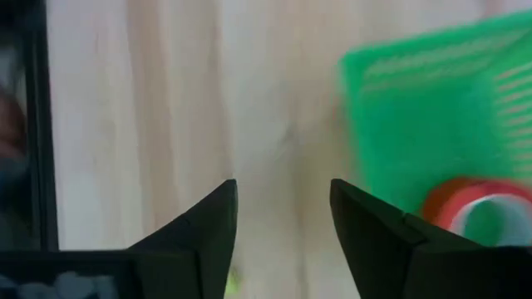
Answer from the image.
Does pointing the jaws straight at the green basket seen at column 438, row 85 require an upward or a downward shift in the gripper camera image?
up
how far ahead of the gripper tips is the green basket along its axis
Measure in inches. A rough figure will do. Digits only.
3
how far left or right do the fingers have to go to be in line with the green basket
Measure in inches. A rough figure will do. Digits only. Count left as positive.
-4
